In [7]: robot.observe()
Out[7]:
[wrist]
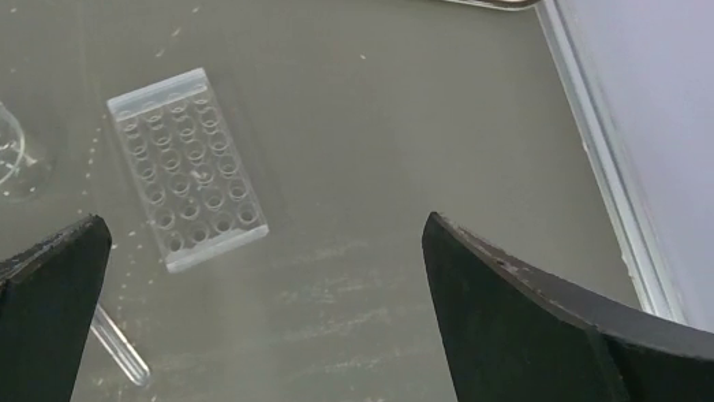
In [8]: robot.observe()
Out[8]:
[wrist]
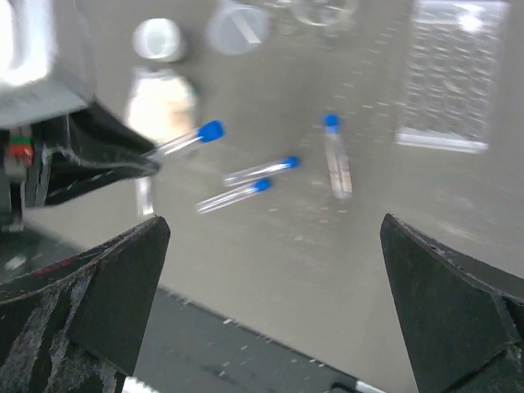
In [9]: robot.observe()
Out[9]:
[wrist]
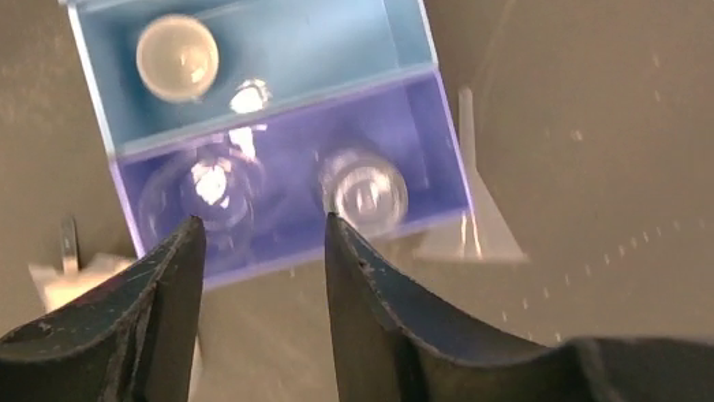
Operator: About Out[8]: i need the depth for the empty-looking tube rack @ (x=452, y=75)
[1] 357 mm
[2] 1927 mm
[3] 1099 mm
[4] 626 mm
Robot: 1
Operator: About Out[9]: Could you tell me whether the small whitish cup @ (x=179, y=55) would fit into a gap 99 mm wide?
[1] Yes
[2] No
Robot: 1
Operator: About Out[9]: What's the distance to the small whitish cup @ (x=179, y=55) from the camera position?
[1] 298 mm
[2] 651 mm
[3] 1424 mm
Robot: 1
